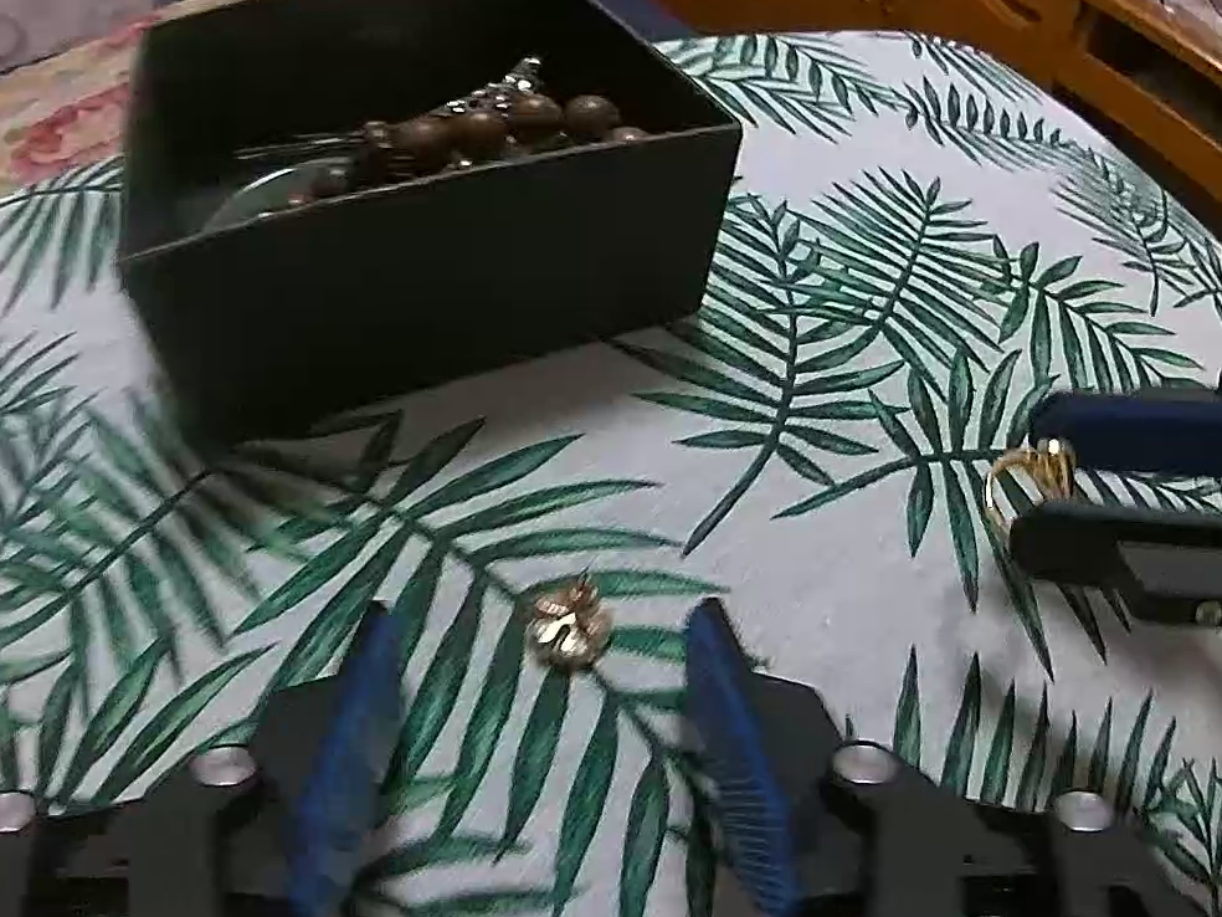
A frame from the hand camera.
Query: Give a pixel on a small gold earring, and its distance along the optical axis in centimeters. Don't guess: give 'n/a' if it isn't shown.
Result: (566,634), 14 cm
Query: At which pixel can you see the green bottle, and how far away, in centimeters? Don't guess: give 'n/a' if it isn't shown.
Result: n/a
Query: Point to the black open box, then give the depth in centimeters. Don't guess: give 'n/a' if it isn't shown.
Result: (421,203), 13 cm
Query: What's the distance from my viewpoint to the leaf-print cloth at pixel (795,354)? I need it in centimeters. Just the number. Don't guess: give 'n/a' if it isn't shown.
Result: 19
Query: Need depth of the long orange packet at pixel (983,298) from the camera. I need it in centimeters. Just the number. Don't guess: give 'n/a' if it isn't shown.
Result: n/a
